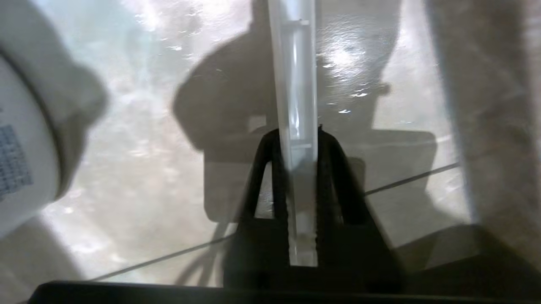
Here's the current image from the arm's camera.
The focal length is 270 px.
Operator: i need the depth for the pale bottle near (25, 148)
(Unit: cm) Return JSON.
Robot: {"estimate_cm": 12.2}
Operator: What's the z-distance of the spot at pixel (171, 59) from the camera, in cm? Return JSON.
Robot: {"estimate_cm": 11.5}
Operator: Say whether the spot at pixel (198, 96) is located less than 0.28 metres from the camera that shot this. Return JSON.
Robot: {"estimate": true}
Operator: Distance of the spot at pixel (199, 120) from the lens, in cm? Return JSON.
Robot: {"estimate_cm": 12.4}
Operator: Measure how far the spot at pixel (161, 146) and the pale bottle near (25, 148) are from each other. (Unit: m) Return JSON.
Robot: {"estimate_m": 0.061}
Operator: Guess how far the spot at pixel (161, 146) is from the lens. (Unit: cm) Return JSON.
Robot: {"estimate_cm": 12.8}
